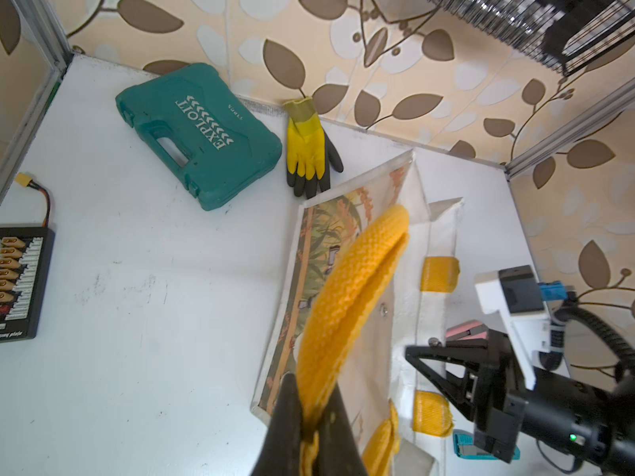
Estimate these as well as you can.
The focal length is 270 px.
1. Would panning the wrist camera slightly right bring the green tool case near (185, 106) nearer the image centre? Return JSON.
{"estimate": "no"}
2. Suppose someone pokes the black charging board near (2, 306) so it slides right in the picture; does it go away from the centre or toward the centre of the frame? Return JSON.
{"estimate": "toward the centre"}
